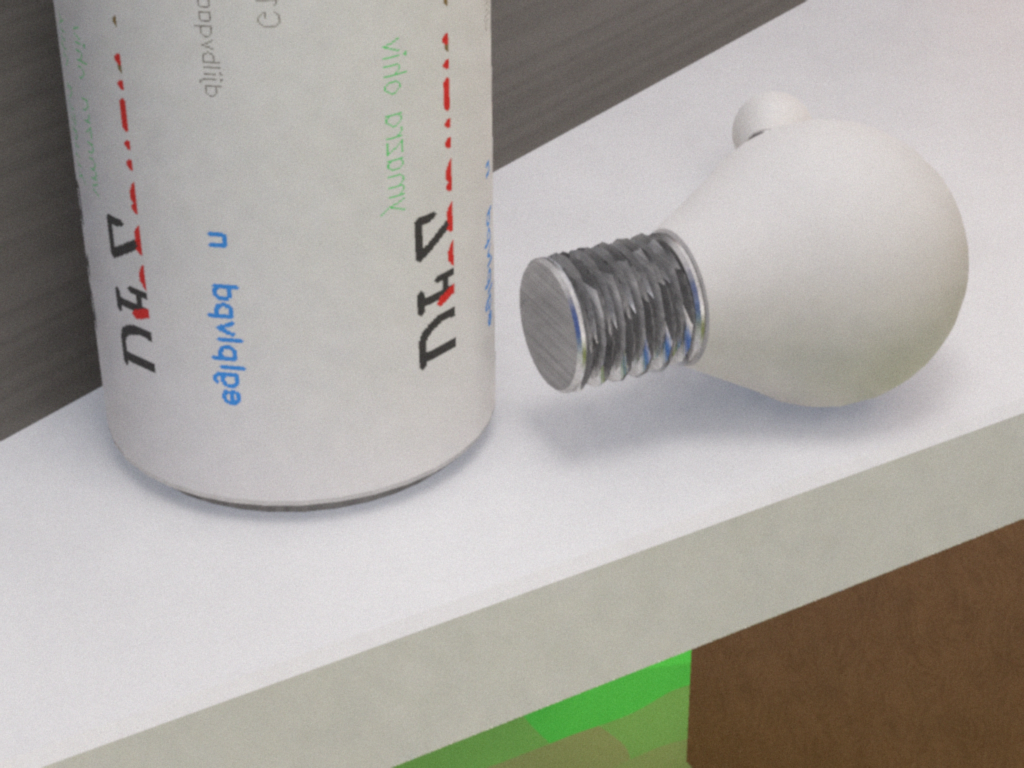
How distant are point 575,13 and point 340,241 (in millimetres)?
190

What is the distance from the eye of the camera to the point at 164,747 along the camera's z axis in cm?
30.0

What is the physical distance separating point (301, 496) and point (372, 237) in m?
0.050

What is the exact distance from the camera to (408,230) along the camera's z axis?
1.061 ft

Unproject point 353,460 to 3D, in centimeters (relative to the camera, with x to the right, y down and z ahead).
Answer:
(-2.8, 1.3, 33.8)

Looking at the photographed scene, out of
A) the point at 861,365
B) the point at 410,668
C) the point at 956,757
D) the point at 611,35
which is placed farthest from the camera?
the point at 956,757

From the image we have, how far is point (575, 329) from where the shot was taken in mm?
338

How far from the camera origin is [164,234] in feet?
1.047

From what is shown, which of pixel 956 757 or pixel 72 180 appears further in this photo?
pixel 956 757

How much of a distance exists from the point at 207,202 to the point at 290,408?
0.040 metres

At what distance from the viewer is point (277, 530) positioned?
0.341 meters

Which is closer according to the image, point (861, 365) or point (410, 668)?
point (410, 668)

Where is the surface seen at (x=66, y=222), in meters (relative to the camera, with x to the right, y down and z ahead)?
(-0.084, -0.030, 0.366)

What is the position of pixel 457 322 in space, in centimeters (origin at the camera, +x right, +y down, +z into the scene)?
(-1.0, -1.1, 34.1)

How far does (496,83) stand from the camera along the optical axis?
46.9 cm

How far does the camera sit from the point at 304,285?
320 mm

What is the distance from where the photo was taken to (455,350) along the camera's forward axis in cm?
34.3

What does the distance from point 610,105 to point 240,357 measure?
0.214 m

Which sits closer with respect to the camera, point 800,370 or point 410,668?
point 410,668

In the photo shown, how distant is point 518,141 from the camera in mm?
484

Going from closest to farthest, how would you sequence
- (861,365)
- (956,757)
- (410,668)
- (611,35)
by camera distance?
(410,668) < (861,365) < (611,35) < (956,757)

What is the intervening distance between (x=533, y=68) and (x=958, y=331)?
135mm

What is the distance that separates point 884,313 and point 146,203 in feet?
0.429
